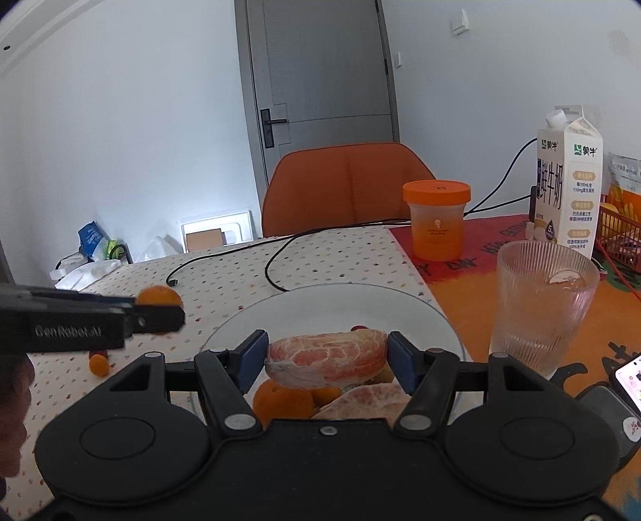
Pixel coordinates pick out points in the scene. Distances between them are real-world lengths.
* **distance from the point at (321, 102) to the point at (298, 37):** 0.45 meters
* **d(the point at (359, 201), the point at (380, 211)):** 0.06 meters
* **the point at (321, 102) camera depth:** 1.53 meters
